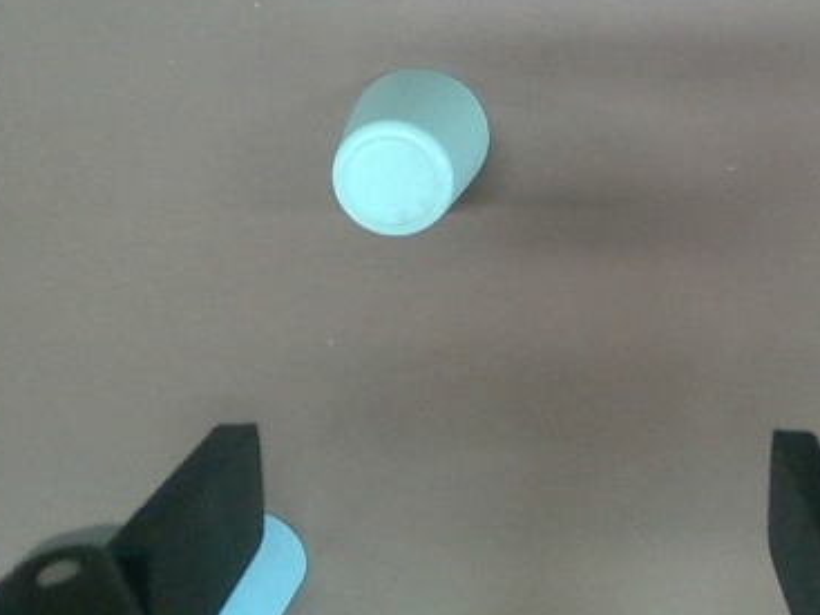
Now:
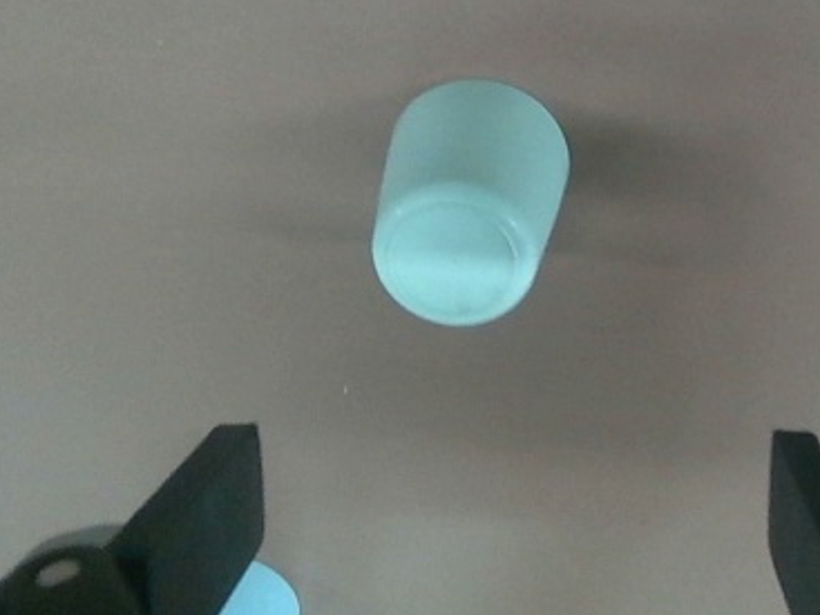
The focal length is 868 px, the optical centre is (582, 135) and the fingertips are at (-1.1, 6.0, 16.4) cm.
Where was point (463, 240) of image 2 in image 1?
[398, 165]
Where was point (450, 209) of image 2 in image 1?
[386, 140]
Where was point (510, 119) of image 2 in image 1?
[436, 89]
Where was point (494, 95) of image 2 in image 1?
[425, 75]
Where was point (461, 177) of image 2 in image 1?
[394, 118]
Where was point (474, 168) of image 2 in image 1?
[405, 113]
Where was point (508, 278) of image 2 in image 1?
[435, 193]
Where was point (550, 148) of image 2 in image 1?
[470, 111]
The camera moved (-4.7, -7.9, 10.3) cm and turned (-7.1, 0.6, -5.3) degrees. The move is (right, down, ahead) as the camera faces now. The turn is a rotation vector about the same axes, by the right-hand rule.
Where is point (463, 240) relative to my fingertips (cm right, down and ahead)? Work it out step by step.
In image 1: (398, 165)
Lens distortion: small
Corrected for the turn = (398, 165) rotated by (7.1, -0.6, 5.3) degrees = (391, 40)
Disparity in y = 40 - 240 = -200 px
Pixels from centre = 40 - 135 = -95 px
Depth = (focal length · move down - pixels from centre · move ahead) / disparity = (868 · (-7.9) - (-95) · 10.3) / (-200) = (-6857.2 - (-978.5)) / (-200) = -5878.7 / (-200) = 29.4 cm
Right of the camera = (x - centre x) · depth / focal length = (463 - 582) · 29.4 / 868 = -4.0 cm
Down from the camera = (y - centre y) · depth / focal length = (240 - 135) · 29.4 / 868 = 3.6 cm
From the fingertips = (right, down, depth) - fingertips = (-4.0, 3.6, 29.4) - (-1.1, 6.0, 16.4) = (-2.9, -2.4, 13.0) cm
Between the fingers? no
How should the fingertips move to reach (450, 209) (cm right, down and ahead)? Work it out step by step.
In image 1: (386, 140)
Lens distortion: small
Corrected for the turn = (386, 140) rotated by (7.1, -0.6, 5.3) degrees = (380, 13)
Disparity in y = 13 - 209 = -196 px
Pixels from centre = 13 - 135 = -122 px
Depth = (focal length · move down - pixels from centre · move ahead) / disparity = (868 · (-7.9) - (-122) · 10.3) / (-196) = (-6857.2 - (-1256.6)) / (-196) = -5600.6 / (-196) = 28.6 cm
Right of the camera = (x - centre x) · depth / focal length = (450 - 582) · 28.6 / 868 = -4.3 cm
Down from the camera = (y - centre y) · depth / focal length = (209 - 135) · 28.6 / 868 = 2.4 cm
From the fingertips = (right, down, depth) - fingertips = (-4.3, 2.4, 28.6) - (-1.1, 6.0, 16.4) = (-3.2, -3.6, 12.2) cm
Between the fingers? no
